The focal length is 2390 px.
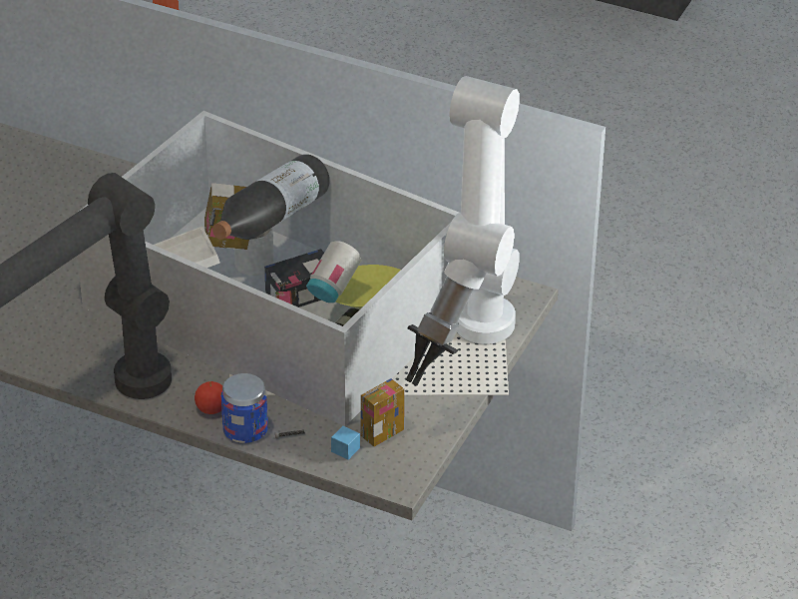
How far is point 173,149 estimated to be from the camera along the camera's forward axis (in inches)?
180.17

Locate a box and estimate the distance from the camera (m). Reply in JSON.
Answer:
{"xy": [382, 412], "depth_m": 4.201}

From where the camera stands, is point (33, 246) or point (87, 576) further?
point (87, 576)

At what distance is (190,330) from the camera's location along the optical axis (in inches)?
172.44

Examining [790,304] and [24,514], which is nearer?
[24,514]

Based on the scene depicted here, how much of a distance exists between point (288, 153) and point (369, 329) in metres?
0.499

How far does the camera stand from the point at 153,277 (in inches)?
171.40

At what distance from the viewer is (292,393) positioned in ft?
14.147

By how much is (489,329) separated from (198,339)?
0.539 meters

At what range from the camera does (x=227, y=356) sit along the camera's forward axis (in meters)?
4.359

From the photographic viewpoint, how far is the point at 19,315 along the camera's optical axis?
450.6cm

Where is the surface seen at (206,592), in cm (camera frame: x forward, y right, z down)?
(505.1, -40.6, 61.9)

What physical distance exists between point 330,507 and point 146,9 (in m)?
1.178

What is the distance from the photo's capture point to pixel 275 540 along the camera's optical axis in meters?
5.170

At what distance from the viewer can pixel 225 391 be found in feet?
13.754

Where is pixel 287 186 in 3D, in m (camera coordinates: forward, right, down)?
(4.416, -0.206, -0.209)

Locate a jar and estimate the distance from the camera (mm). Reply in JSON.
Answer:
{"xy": [333, 272], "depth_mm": 4344}

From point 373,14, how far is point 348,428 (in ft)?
9.024

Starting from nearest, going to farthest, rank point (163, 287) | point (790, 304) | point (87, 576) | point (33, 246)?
point (33, 246) < point (163, 287) < point (87, 576) < point (790, 304)
